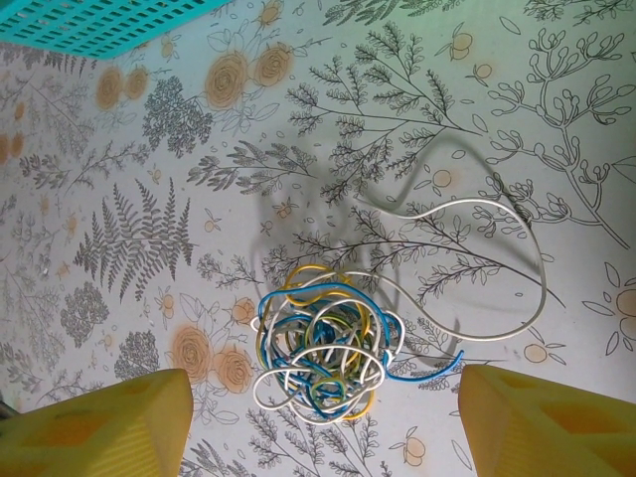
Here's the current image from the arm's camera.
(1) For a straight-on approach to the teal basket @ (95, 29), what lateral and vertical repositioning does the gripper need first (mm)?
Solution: 167 mm left, 92 mm up.
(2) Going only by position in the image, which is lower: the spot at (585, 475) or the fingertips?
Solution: The spot at (585, 475).
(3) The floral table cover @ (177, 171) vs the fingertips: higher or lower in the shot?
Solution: Higher.
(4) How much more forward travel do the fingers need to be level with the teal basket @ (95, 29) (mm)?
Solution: 256 mm.
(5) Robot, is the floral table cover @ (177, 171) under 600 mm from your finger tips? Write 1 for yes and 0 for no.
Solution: 1
